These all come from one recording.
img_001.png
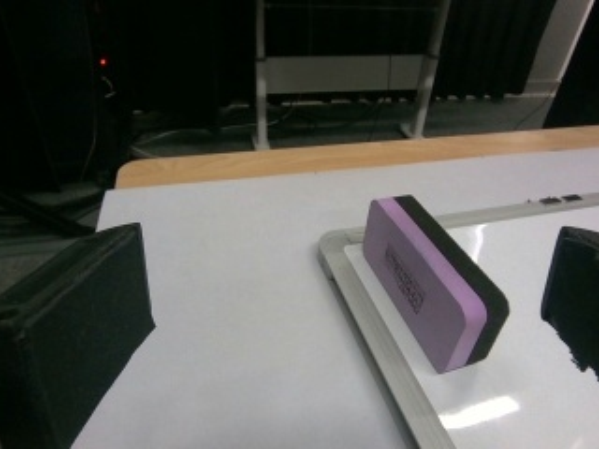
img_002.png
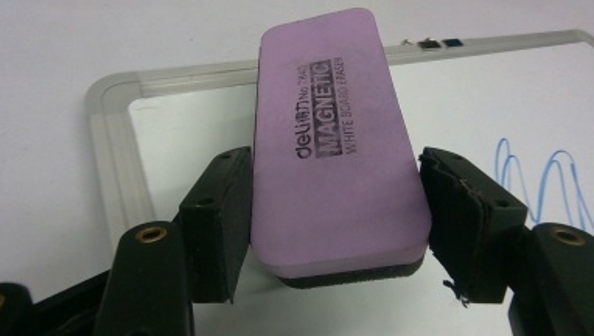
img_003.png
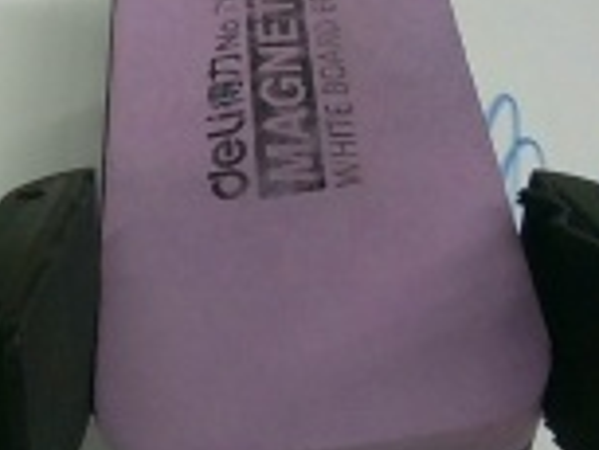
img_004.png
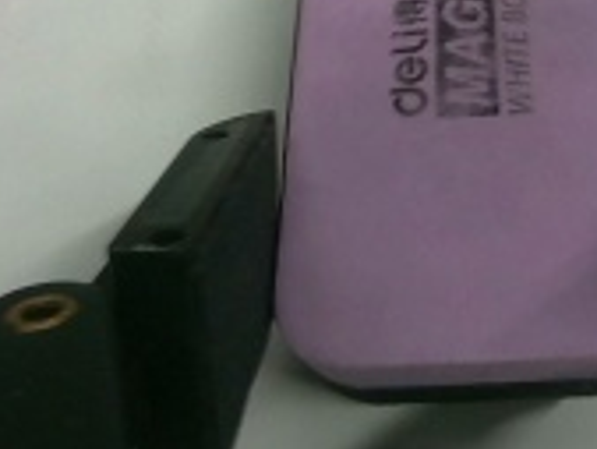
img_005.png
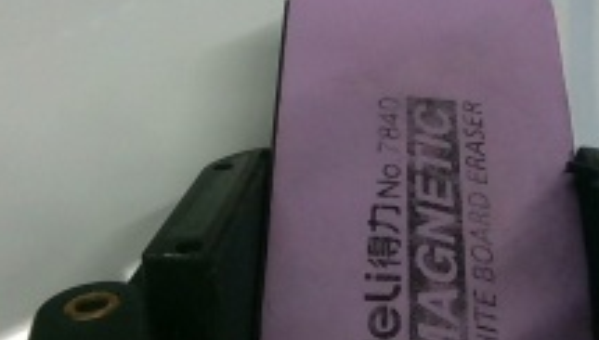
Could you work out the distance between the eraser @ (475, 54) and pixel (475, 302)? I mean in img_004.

3.1 cm

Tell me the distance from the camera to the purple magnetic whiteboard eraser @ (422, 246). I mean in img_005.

8.2 cm

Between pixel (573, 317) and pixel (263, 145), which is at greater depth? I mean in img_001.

Pixel (263, 145)

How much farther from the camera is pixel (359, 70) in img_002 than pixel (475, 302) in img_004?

2.6 cm

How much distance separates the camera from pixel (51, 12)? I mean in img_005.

14.5 cm

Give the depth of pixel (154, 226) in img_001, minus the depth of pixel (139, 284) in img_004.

25.8 cm

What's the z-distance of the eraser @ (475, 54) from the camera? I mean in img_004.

9.3 cm

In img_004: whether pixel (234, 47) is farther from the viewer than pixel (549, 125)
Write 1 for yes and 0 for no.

1

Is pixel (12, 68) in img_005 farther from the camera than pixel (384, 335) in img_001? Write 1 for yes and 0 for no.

0

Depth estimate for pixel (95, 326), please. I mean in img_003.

8.7 cm

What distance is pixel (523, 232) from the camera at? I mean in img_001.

32.8 cm

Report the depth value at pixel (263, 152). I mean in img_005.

9.4 cm

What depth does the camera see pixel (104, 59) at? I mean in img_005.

14.0 cm

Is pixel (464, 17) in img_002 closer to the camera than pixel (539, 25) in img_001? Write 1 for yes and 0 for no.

1

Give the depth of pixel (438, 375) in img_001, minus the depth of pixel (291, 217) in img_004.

12.8 cm

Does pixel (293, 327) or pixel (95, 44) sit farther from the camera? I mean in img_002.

Pixel (95, 44)

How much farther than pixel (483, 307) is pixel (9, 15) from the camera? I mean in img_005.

6.6 cm

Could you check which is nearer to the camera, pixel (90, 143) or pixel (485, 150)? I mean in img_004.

Pixel (485, 150)

